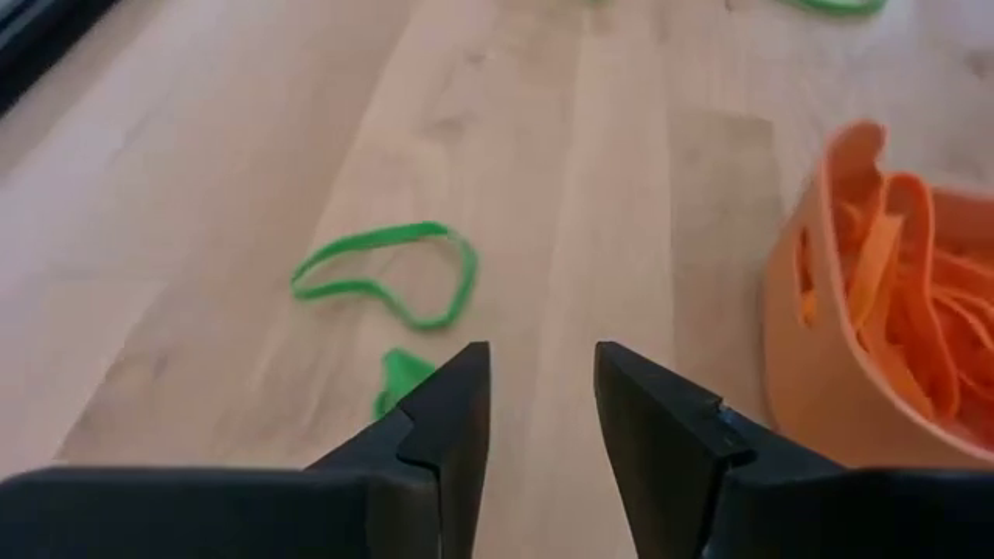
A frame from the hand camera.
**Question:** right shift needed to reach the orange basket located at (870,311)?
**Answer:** yes

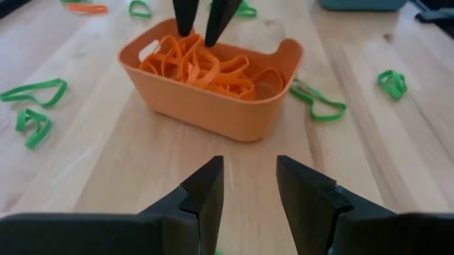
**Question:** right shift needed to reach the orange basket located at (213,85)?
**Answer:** no

